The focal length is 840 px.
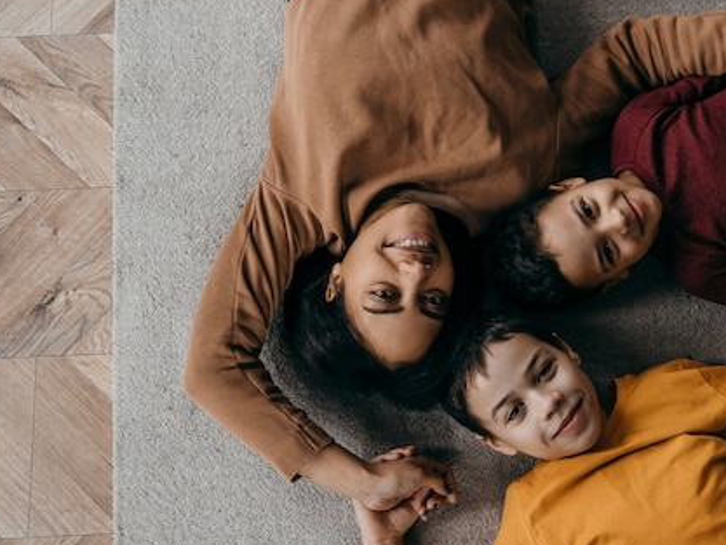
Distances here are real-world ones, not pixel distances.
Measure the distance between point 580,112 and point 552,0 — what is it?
0.62ft

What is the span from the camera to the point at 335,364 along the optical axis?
898 mm

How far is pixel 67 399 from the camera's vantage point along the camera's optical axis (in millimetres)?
1050

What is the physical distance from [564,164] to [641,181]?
9 cm

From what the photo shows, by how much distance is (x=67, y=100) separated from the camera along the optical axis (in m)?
1.10

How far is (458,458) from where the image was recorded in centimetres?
99

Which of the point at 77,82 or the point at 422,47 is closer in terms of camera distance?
the point at 422,47

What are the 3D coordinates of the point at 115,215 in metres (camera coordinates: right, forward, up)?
(-0.31, 1.05, 0.07)

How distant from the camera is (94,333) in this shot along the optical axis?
1.06 meters

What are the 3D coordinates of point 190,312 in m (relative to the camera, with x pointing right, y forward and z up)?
(-0.21, 1.03, -0.05)

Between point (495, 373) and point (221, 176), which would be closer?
point (495, 373)

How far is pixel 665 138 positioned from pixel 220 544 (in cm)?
69

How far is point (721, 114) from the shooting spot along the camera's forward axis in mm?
903

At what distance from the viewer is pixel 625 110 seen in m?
0.94

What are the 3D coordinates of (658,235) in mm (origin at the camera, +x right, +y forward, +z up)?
(328, 927, 41)

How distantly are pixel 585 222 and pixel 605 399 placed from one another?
22cm

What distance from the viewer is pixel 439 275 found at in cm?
82

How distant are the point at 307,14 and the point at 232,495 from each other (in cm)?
57

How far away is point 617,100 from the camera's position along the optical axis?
950 mm

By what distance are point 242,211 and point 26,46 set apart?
43cm

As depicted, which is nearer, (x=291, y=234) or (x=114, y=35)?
(x=291, y=234)
